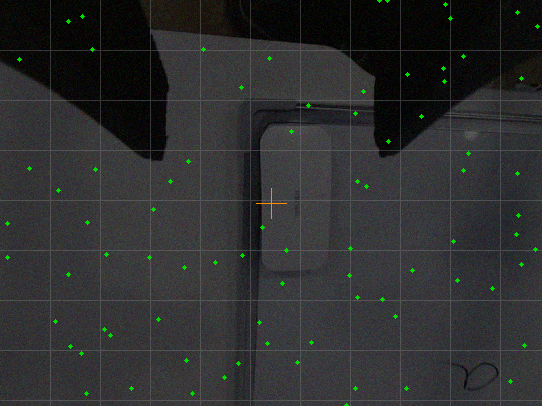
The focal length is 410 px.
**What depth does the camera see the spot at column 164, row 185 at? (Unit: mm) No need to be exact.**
382mm.

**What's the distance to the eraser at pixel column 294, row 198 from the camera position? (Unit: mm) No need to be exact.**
382mm.

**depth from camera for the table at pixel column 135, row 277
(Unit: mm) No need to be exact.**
402mm.

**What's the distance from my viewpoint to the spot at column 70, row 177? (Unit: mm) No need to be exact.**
370mm.

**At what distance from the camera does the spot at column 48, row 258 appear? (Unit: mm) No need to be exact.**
387mm.

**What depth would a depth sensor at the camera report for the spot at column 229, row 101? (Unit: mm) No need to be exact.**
370mm.

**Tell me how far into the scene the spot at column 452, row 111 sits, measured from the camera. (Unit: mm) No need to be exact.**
383mm.

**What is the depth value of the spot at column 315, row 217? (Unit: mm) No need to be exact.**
392mm.

